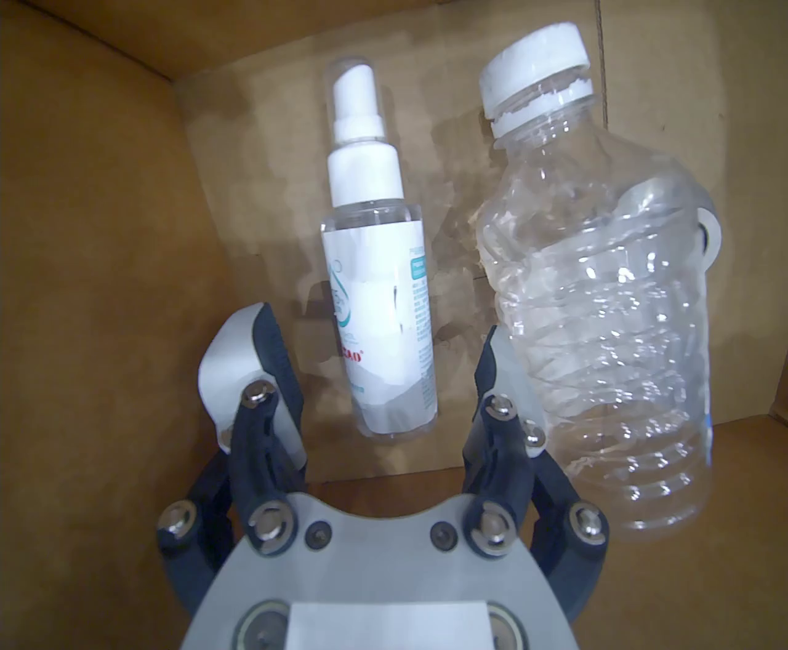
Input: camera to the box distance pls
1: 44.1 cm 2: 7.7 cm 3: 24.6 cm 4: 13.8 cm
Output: 2
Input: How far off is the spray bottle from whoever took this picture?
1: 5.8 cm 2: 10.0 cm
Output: 2
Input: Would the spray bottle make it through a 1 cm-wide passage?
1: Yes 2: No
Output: 2
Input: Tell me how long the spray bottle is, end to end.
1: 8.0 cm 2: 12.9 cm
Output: 2
